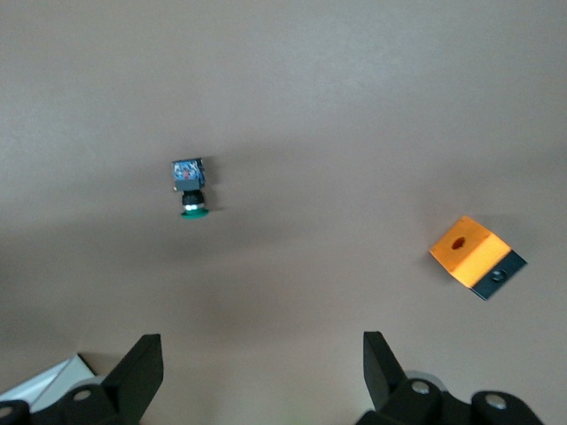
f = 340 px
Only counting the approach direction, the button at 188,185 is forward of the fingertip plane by 29.4 cm.
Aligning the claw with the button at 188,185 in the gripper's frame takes 11.3 cm to the left and 6.3 cm up.
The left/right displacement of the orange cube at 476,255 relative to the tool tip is 24.9 cm to the right.
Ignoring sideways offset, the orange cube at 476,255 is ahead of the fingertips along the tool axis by 25.5 cm.
